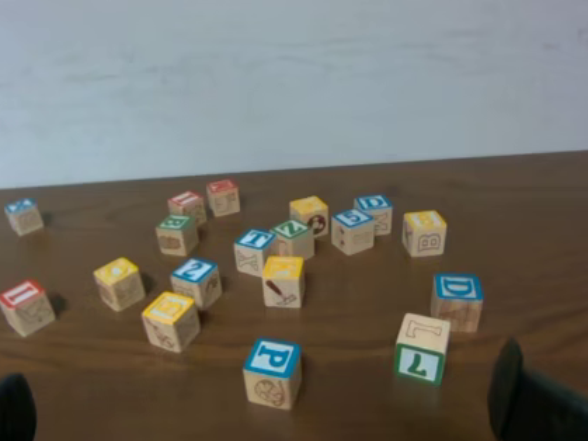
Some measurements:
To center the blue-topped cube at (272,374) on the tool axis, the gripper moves 8 millimetres to the right and 115 millimetres down.
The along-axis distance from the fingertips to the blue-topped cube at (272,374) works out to 149 millimetres.
